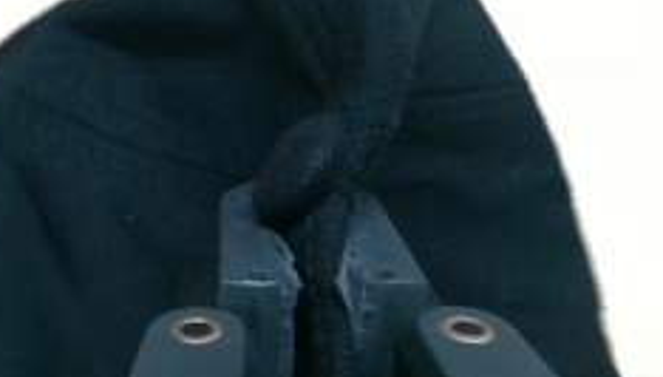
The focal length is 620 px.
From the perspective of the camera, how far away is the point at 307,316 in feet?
0.282

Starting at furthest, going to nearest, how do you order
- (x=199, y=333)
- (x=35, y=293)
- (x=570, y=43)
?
(x=570, y=43)
(x=35, y=293)
(x=199, y=333)

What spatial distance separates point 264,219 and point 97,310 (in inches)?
2.39

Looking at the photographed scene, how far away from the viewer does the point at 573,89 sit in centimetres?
22.5

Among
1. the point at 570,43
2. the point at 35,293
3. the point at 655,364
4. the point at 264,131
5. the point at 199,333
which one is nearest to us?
the point at 199,333

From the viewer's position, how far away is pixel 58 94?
5.78 inches

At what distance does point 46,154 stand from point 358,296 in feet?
0.321

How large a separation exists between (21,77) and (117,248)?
51 mm

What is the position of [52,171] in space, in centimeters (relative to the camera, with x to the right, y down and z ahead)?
(-6.8, -0.4, 14.2)

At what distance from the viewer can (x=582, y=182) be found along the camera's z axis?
20.7 centimetres

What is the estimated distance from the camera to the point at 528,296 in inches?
6.13

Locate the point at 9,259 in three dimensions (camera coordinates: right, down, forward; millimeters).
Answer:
(-71, 16, 127)

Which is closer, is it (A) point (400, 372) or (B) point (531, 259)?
(A) point (400, 372)

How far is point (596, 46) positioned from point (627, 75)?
15 millimetres

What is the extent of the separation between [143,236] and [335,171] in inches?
2.77

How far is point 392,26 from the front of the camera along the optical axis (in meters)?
0.111

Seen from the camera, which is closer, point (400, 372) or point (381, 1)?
point (400, 372)

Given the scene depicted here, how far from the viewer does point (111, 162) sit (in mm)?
147

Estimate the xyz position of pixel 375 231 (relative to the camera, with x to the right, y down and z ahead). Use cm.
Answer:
(0.6, 0.6, 9.3)

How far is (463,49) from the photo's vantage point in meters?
0.162

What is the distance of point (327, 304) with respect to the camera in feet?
0.279

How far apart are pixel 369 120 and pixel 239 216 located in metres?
0.026

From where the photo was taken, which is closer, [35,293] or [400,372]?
[400,372]
